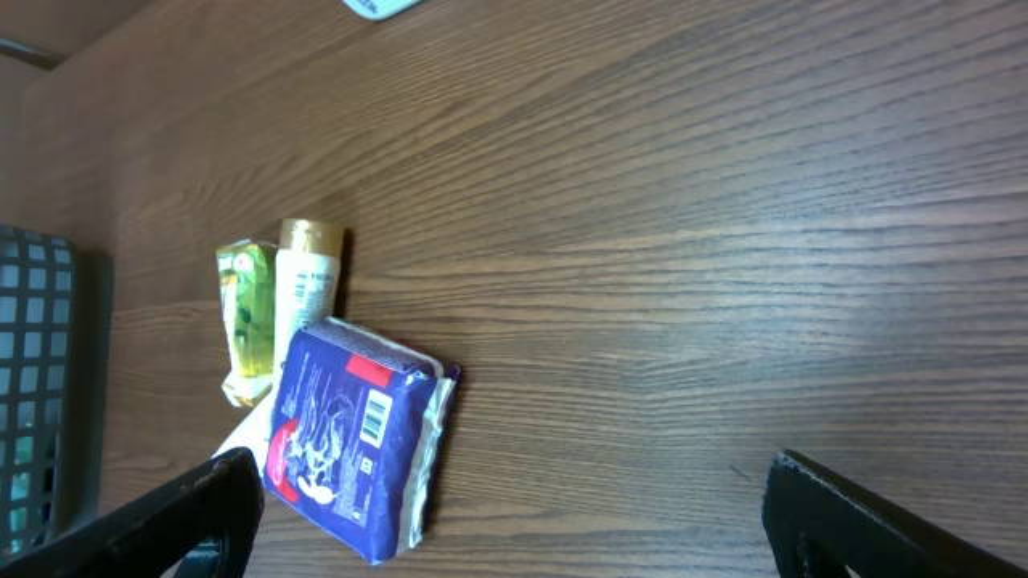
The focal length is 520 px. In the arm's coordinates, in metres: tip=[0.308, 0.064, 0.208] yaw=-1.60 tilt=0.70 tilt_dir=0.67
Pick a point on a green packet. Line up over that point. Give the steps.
Green packet: at (248, 256)
Spot straight below the gripper: (699, 380)
Gap right in the picture ≈ -0.342 m
Gap up in the picture ≈ 0.087 m
Picture right, in the arm's axes = (cos(yaw), sin(yaw)) = (cos(-1.60), sin(-1.60)) = (-0.029, -1.000)
Picture up, in the arm's axes = (-sin(yaw), cos(yaw)) = (1.000, -0.029)
Move = gap right × picture right + gap up × picture up = -0.342 × (-0.029, -1.000) + 0.087 × (1.000, -0.029) = (0.097, 0.339) m
New position = tip + move = (0.308, 0.064) + (0.097, 0.339) = (0.405, 0.403) m
Distance to move = √(0.097² + 0.339²) = 0.353 m
Lined up to begin with (within 0.02 m)? 0.353 ≥ 0.02, so no
